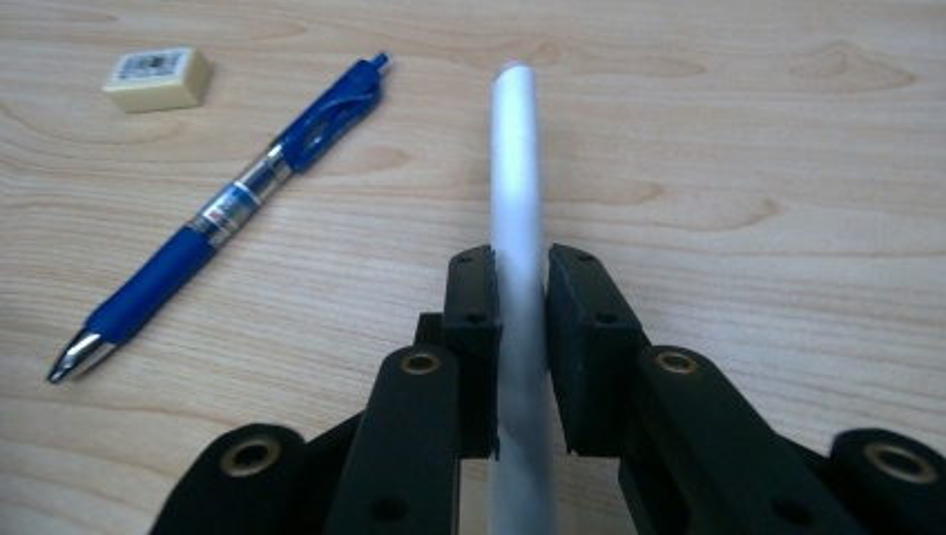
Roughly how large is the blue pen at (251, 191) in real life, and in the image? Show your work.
Actual span: about 15.1 cm
Opposite edges: (50, 383), (387, 63)
Apparent span = sqrt((387 - 50)^2 + (383 - 63)^2) = 465 px
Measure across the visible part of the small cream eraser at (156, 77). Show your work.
Actual span: about 2.2 cm
Opposite edges: (154, 52), (160, 107)
Apparent span = sqrt((160 - 154)^2 + (107 - 52)^2) = 55 px
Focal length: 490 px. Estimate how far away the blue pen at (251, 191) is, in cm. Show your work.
Distance = focal length * actual span / apparent span = 490 * 15.1 / 465 = 15.9 cm
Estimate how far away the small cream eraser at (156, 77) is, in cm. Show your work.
Distance = focal length * actual span / apparent span = 490 * 2.2 / 55 = 19.6 cm
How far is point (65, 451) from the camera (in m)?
0.129
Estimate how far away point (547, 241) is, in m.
0.146
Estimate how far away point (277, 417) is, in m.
0.128
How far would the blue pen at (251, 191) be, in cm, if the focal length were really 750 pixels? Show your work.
Distance = focal length * actual span / apparent span = 750 * 15.1 / 465 = 24.4 cm
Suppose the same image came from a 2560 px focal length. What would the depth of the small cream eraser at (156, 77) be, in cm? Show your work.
Distance = focal length * actual span / apparent span = 2560 * 2.2 / 55 = 102.4 cm
